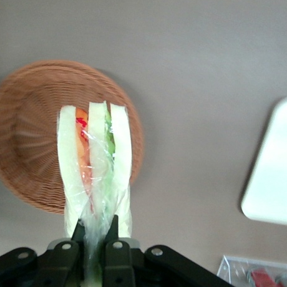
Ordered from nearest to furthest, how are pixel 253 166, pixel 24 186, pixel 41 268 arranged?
pixel 41 268, pixel 24 186, pixel 253 166

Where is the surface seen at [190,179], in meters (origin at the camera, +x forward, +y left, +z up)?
(0.521, -0.099, -0.076)

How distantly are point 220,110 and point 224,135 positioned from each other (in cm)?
5.1

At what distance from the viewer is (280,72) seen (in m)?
0.462

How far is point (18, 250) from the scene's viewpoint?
0.338ft

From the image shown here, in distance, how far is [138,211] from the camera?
0.540 metres

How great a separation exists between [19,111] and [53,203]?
7.63 inches

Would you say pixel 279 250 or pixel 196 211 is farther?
pixel 279 250

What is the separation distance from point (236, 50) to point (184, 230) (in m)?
0.393

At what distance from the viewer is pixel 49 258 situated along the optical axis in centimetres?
10.1

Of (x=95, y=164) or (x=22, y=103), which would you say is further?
(x=22, y=103)

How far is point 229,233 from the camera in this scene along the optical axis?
1.855ft

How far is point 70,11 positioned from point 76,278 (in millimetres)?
437

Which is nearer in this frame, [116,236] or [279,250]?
[116,236]

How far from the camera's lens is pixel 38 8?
0.412m

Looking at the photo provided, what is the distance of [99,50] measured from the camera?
43.6 centimetres

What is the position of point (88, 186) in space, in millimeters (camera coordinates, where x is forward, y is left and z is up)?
(137, 32, -25)

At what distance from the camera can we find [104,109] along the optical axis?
6.59 inches

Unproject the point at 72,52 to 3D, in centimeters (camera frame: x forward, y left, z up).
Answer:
(43.6, 13.0, 16.6)

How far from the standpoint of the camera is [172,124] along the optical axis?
0.483 meters

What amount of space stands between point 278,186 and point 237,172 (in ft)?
0.318

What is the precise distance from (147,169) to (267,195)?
10.48 inches

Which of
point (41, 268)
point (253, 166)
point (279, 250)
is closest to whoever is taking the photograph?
point (41, 268)
